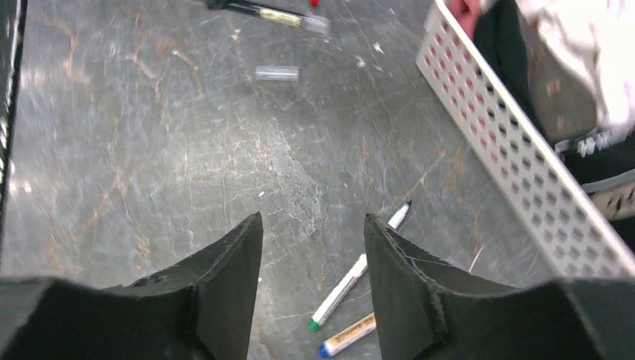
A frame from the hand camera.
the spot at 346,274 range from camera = 27.3 cm
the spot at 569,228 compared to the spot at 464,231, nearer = the spot at 569,228
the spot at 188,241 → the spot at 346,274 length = 13.8 cm
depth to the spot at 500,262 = 27.6 cm
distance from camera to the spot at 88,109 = 30.2 cm
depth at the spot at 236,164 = 29.2 cm
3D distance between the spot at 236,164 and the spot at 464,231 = 21.0 cm
